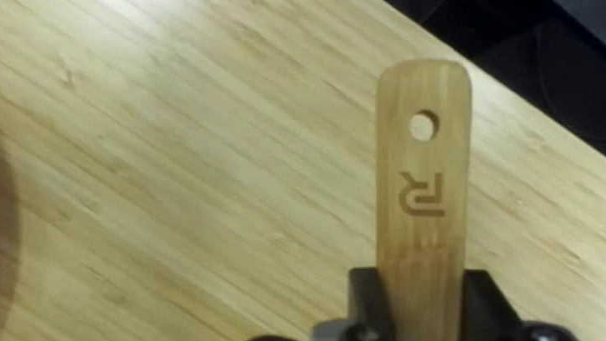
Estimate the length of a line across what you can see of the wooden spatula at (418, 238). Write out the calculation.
Physical size ≈ 2.3 cm
Edges: (377, 238), (465, 238)
Size in pixels = 465 - 377 = 88 px
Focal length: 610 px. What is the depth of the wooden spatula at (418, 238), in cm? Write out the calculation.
Depth = focal length * physical size / size in pixels = 610 * 2.3 / 88 = 15.9 cm
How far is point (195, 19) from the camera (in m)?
0.273
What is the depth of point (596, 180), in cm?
28.3
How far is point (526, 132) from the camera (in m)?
0.279
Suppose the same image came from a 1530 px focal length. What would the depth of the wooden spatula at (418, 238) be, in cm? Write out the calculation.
Depth = focal length * physical size / size in pixels = 1530 * 2.3 / 88 = 40.0 cm
